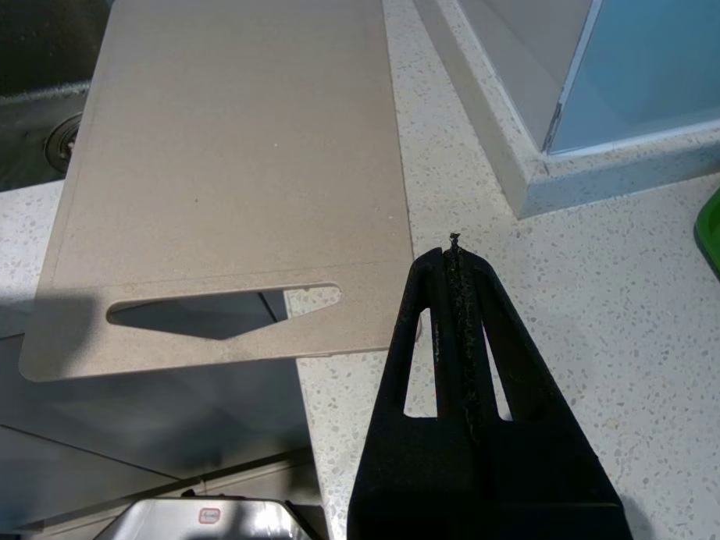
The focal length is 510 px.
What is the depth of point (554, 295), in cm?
32.3
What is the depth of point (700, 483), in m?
0.267
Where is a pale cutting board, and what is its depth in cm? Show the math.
Pixel: (234, 196)
Edges: (63, 192), (400, 161)
Apparent size = √((400 - 63)² + (192 - 161)²) = 338 px
True size ≈ 24.6 cm
Depth = focal length × true size / apparent size = 510 × 24.6 / 338 = 37.1 cm
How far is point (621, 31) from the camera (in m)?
0.252
